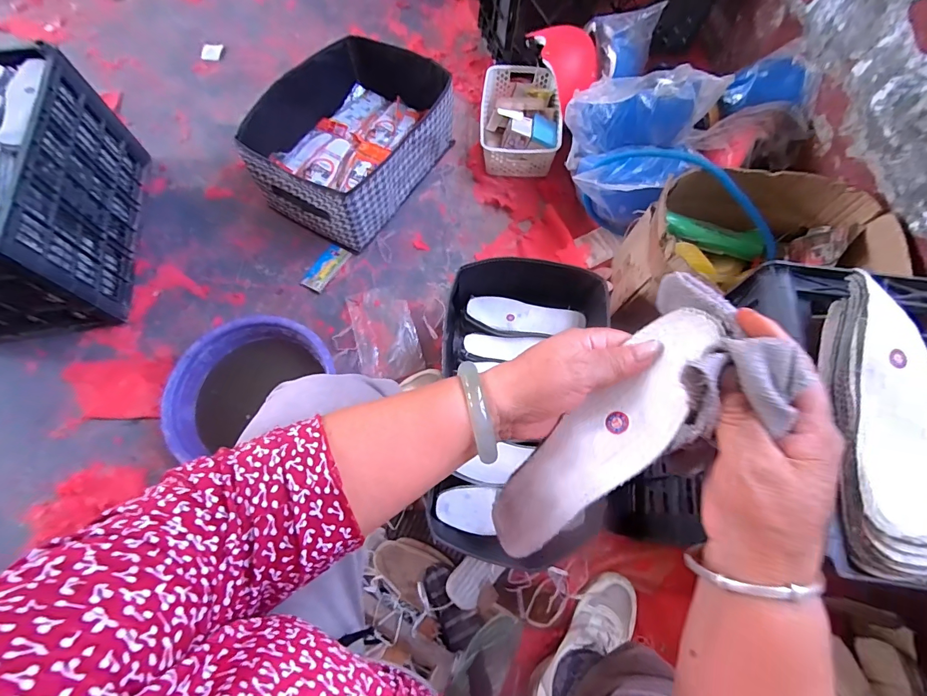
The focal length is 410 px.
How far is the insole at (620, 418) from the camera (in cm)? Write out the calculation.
Endpoints: (713, 318), (509, 554)
Real size ≈ 21.9 cm
Size in pixels = sqrt((713 - 509)^2 + (554 - 318)^2) = 312 px
Depth = focal length * real size / size in pixels = 410 * 21.9 / 312 = 28.8 cm
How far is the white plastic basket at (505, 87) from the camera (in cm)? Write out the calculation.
Endpoints: (520, 65), (520, 177)
Real size ≈ 28.8 cm
Size in pixels = 177 - 65 = 112 px
Depth = focal length * real size / size in pixels = 410 * 28.8 / 112 = 105.4 cm
